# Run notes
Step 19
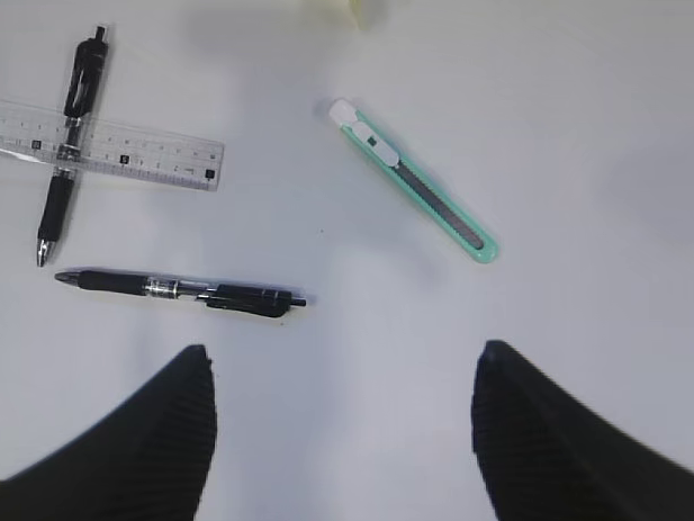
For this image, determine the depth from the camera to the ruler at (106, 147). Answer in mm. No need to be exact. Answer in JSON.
{"answer_mm": 331}
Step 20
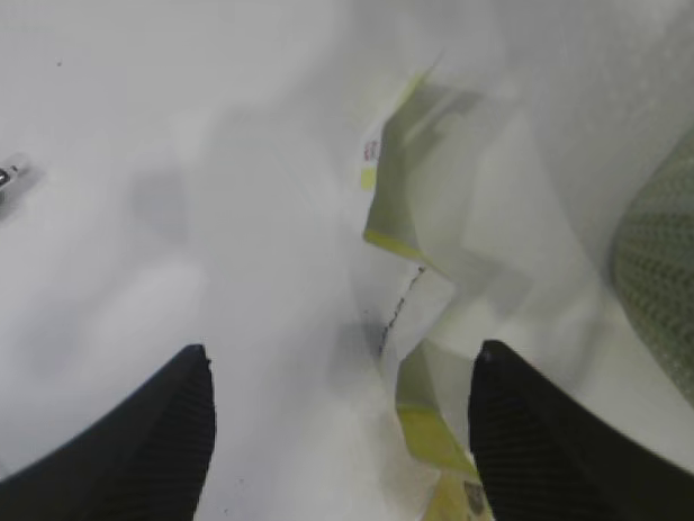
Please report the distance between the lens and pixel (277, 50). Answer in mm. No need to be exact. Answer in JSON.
{"answer_mm": 151}
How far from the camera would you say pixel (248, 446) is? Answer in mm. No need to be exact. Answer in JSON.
{"answer_mm": 165}
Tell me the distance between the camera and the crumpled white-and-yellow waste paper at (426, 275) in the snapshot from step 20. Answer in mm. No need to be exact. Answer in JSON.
{"answer_mm": 161}
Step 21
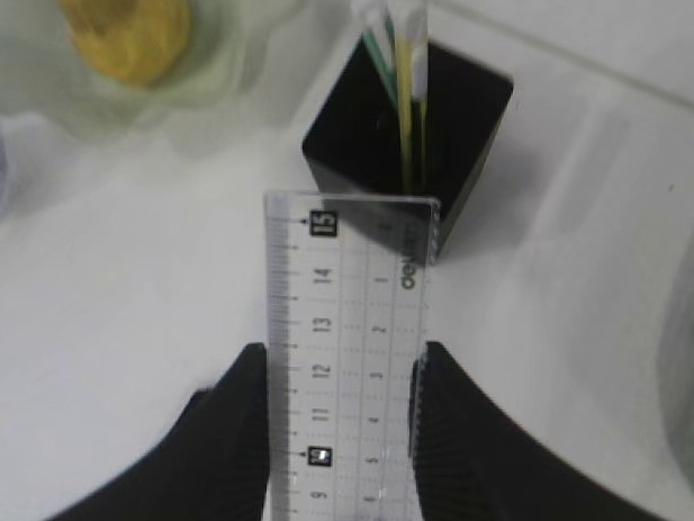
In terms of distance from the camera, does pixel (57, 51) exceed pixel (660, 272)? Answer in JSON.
{"answer": true}
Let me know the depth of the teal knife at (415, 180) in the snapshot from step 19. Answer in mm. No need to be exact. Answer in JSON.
{"answer_mm": 317}
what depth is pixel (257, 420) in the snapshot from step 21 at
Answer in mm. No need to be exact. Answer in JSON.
{"answer_mm": 95}
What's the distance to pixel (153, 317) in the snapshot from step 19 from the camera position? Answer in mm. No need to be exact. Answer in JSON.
{"answer_mm": 329}
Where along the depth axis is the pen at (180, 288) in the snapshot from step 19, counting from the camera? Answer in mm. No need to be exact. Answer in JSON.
{"answer_mm": 321}
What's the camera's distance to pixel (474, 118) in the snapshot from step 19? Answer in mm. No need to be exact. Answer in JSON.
{"answer_mm": 325}
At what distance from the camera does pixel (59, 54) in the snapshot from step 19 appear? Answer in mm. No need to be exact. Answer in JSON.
{"answer_mm": 336}
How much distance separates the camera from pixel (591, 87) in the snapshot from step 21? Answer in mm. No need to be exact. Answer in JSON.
{"answer_mm": 348}
